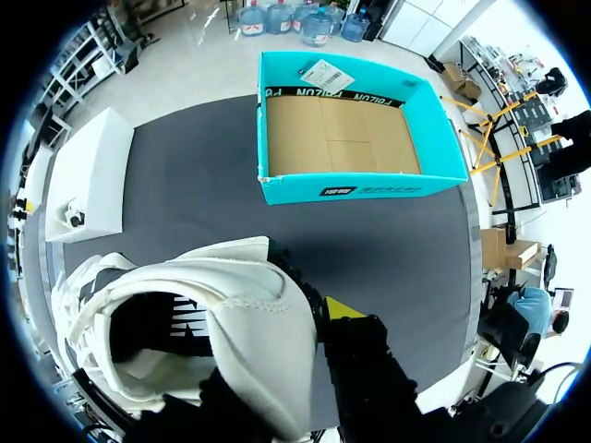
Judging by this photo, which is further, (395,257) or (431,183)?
(395,257)

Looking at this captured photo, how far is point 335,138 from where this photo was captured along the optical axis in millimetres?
417

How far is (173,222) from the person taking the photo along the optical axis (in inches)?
13.73

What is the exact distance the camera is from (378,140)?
435 mm

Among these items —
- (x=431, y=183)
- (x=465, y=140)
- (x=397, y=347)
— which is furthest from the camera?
(x=465, y=140)

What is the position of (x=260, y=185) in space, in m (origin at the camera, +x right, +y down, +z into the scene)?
(-0.100, -0.085, 0.386)

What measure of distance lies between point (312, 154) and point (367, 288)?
319 millimetres

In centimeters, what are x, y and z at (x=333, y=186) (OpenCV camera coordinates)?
(3.9, -6.4, 30.2)

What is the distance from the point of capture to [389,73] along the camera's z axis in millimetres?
319

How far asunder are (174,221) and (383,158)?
50.7 centimetres

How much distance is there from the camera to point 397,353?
0.40 meters

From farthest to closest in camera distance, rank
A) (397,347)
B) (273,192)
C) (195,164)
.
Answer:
1. (397,347)
2. (195,164)
3. (273,192)

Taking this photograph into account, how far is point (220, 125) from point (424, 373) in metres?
0.93

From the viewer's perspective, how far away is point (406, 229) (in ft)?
1.42

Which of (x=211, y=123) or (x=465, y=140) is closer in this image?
(x=211, y=123)

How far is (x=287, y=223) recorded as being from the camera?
38.8 centimetres

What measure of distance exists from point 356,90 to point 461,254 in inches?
22.00

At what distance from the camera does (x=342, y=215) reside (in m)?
0.41

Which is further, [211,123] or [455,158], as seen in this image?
[211,123]

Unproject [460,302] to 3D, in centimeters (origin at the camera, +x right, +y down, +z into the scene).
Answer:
(48.7, 24.3, 45.1)

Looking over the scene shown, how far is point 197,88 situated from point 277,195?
1.436ft

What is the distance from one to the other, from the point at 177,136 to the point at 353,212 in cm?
46.7

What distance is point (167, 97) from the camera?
356 millimetres
